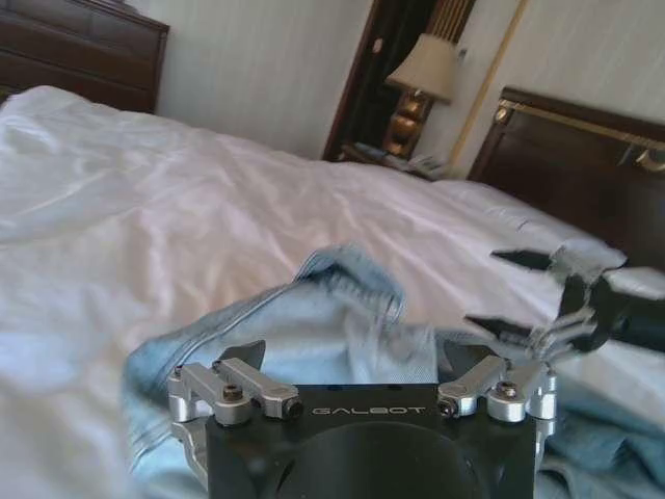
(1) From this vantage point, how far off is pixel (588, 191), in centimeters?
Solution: 187.3 centimeters
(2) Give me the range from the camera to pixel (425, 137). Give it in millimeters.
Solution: 2820 millimeters
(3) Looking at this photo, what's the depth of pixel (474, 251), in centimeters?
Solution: 110.1 centimeters
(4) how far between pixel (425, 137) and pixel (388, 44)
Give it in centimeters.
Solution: 128.8 centimeters
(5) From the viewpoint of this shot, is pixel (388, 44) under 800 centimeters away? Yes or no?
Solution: Yes
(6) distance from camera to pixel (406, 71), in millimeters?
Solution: 2455 millimeters
